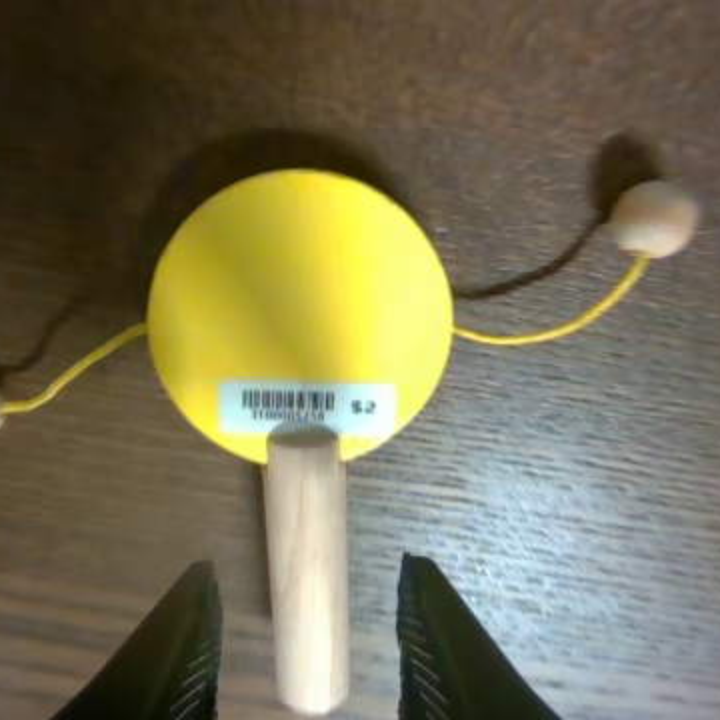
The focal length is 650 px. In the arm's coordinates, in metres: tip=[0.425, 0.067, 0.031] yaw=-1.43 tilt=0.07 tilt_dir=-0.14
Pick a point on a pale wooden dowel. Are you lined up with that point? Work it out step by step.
Pale wooden dowel: at (305, 479)
Spot straight below the gripper: (289, 513)
Offset right in the picture: about 0.002 m
Offset up in the picture: about 0.007 m
Picture right, in the arm's axes = (cos(yaw), sin(yaw)) = (cos(-1.43), sin(-1.43)) = (0.140, -0.990)
Picture up, in the arm's axes = (-sin(yaw), cos(yaw)) = (0.990, 0.140)
Move = offset right * picture right + offset up * picture up = 0.002 * (0.140, -0.990) + 0.007 * (0.990, 0.140) = (0.007, -0.001) m
Goal = tip + move = (0.425, 0.067) + (0.007, -0.001) = (0.432, 0.066) m
Length of the move = sqrt(0.007^2 + (-0.001)^2) = 0.007 m
Lined up (within 0.02 m)? 0.007 < 0.02, so yes
